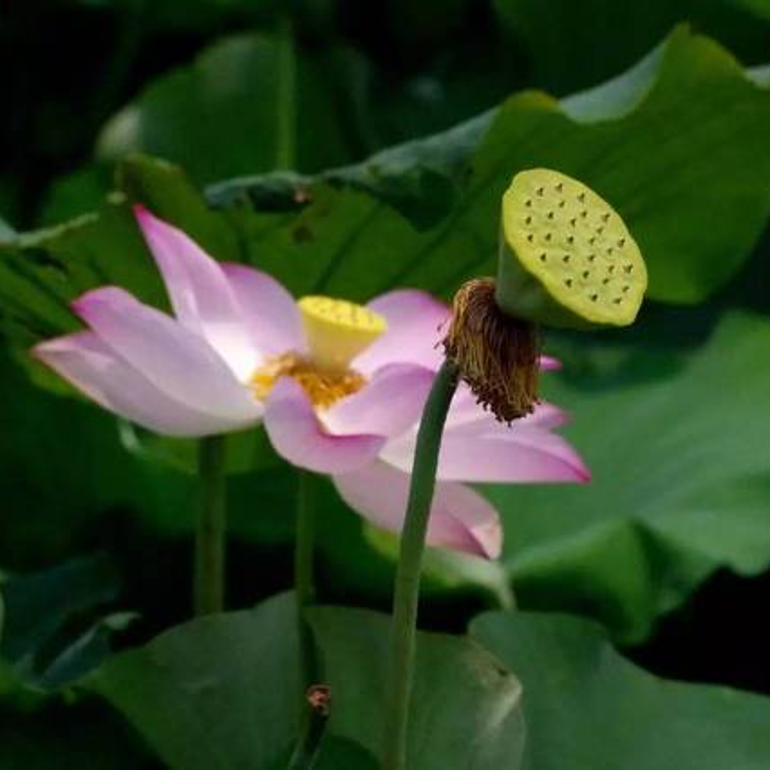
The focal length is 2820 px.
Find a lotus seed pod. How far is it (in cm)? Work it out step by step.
Position in the image: (566, 255)
Edges: (512, 179), (617, 324)
Span in pixels = √((617 - 512)² + (324 - 179)²) = 179 px
Real span ≈ 6.3 cm
Distance = focal length × real span / span in pixels = 2820 × 6.3 / 179 = 99.3 cm
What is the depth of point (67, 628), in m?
1.452
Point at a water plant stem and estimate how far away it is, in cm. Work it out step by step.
Position in the image: (304, 581)
Edges: (304, 470), (304, 705)
Span in pixels = 705 - 470 = 235 px
Real span ≈ 9.9 cm
Distance = focal length × real span / span in pixels = 2820 × 9.9 / 235 = 118.8 cm
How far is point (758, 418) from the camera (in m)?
1.736
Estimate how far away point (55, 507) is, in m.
1.664
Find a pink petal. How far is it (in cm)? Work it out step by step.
Position in the image: (123, 387)
Edges: (40, 344), (234, 429)
Span in pixels = √((234 - 40)² + (429 - 344)²) = 212 px
Real span ≈ 8.9 cm
Distance = focal length × real span / span in pixels = 2820 × 8.9 / 212 = 118.4 cm
